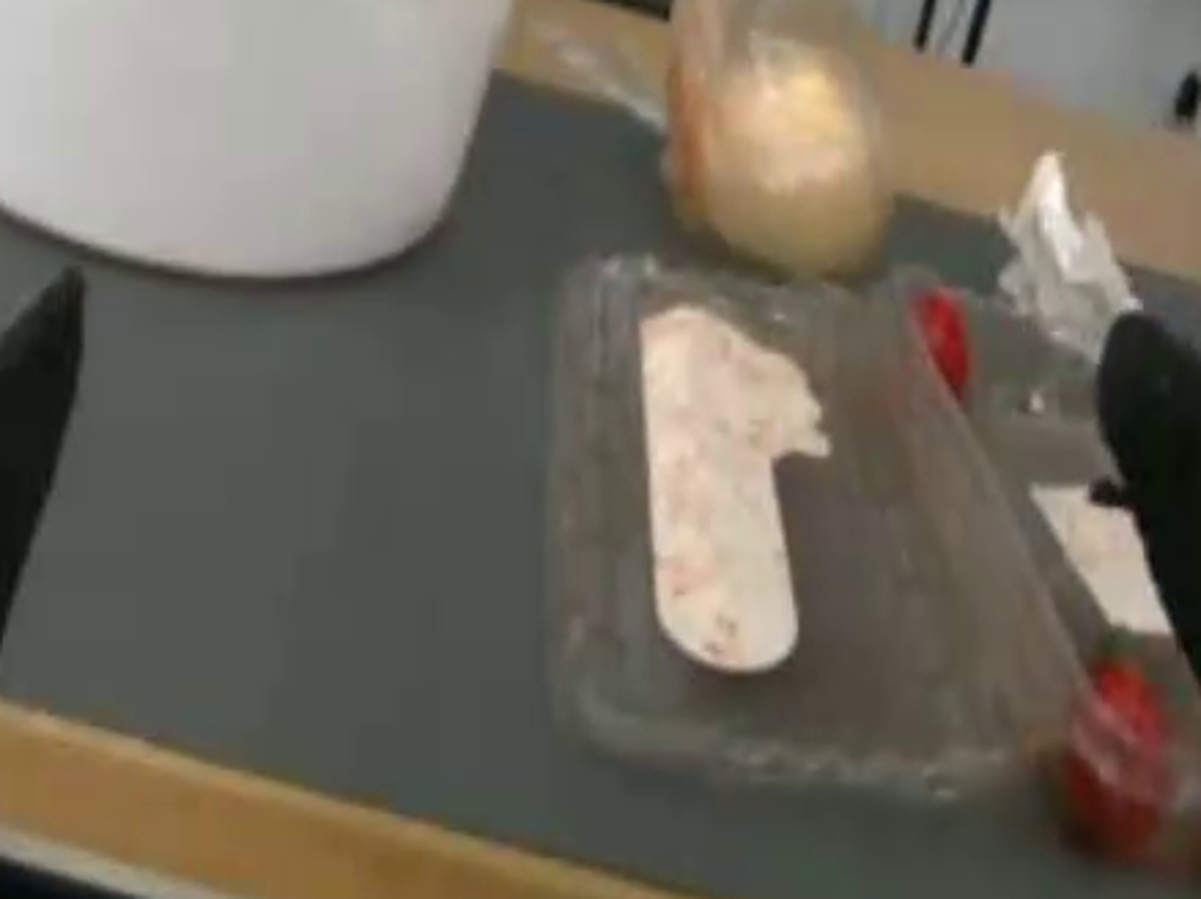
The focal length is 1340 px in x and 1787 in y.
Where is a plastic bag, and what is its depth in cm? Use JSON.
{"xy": [774, 111], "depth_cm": 49.4}
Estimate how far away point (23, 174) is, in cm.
38.6
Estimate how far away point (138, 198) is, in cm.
38.3
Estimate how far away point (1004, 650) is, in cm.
30.5
